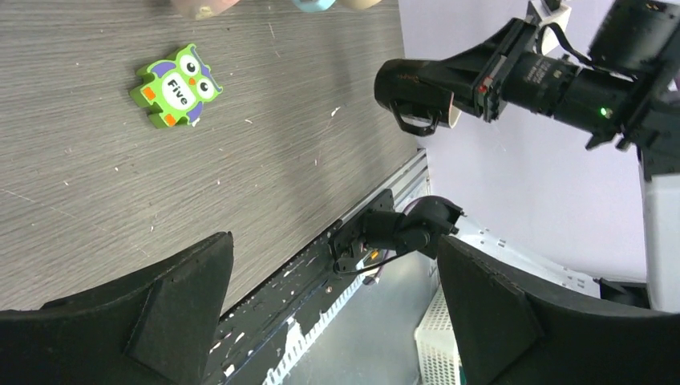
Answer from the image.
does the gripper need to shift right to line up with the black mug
yes
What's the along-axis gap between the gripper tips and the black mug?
288 millimetres
